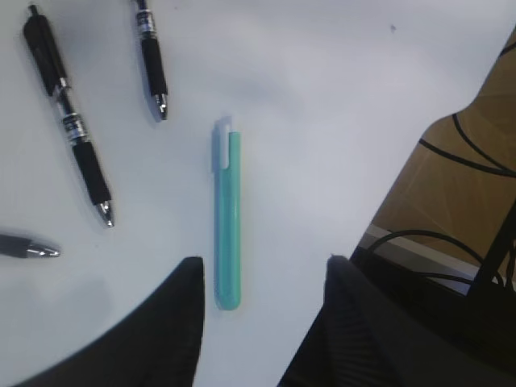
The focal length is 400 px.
Slicing the image top to bottom at a point between the mint-green pen at (228, 168) and the black pen at (38, 35), would the mint-green pen at (228, 168) be in the left or right half? Format: JSON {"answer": "right"}
Scrolling through this picture from its lower end, which of the black pen at (38, 35) or the mint-green pen at (228, 168) do you come across first? Format: JSON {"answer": "the mint-green pen"}
Would the horizontal pixel coordinate of the centre be smaller than that of the black pen at (38, 35)? Format: JSON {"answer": "no"}
